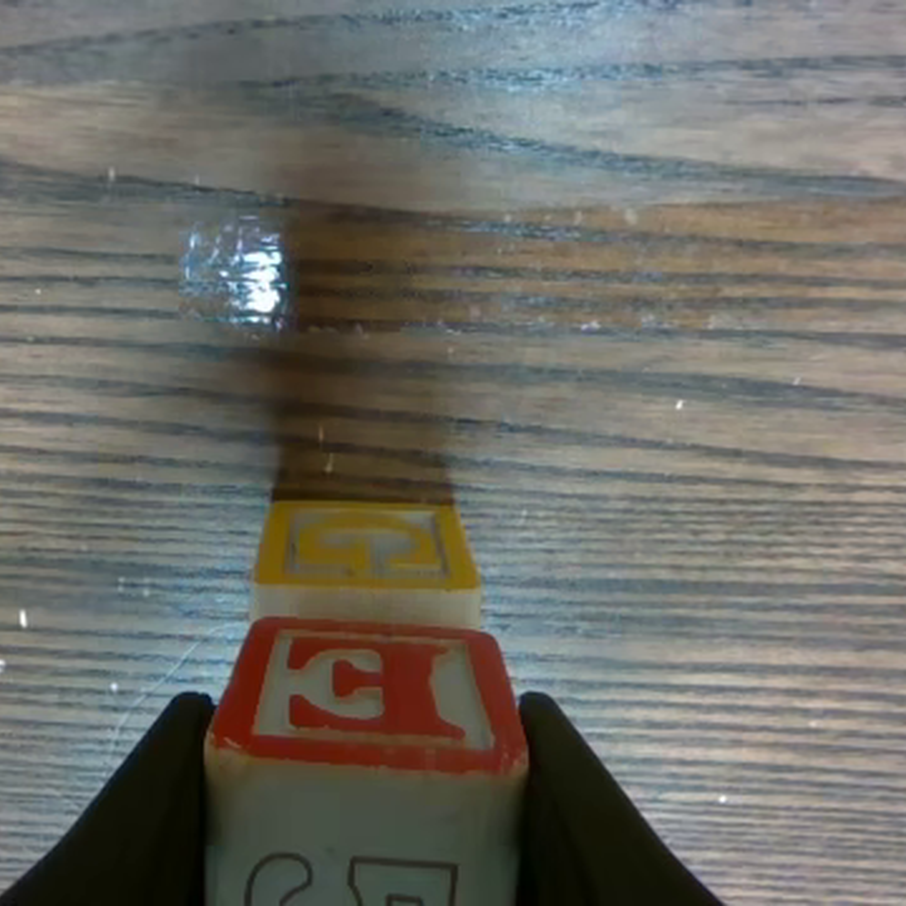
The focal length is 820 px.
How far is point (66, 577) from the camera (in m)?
0.14
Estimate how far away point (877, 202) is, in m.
0.12
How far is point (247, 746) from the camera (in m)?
0.08
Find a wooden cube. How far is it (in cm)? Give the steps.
Position in the image: (366, 741)
Opposite edges: (207, 761), (527, 761)
Size in pixels = 527 − 207 = 320 px
True size ≈ 3.0 cm
Distance = focal length × true size ÷ size in pixels = 820 × 3.0 ÷ 320 = 7.7 cm
